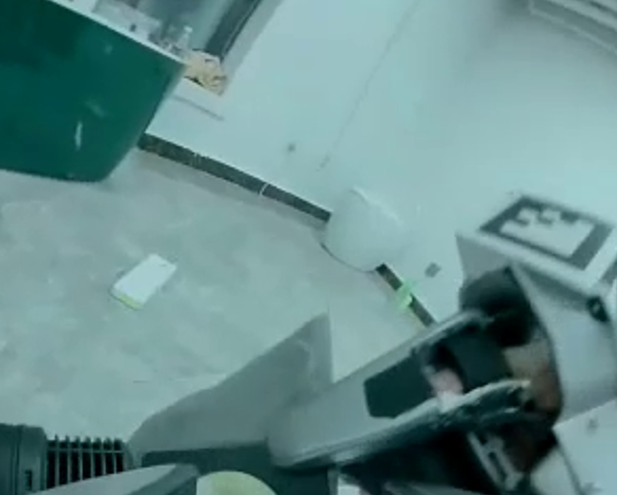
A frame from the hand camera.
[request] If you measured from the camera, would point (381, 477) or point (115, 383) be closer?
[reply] point (381, 477)
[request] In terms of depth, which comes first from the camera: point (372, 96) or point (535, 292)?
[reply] point (535, 292)
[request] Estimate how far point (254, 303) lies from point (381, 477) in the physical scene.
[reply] 99 centimetres
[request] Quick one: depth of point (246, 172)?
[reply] 213 centimetres
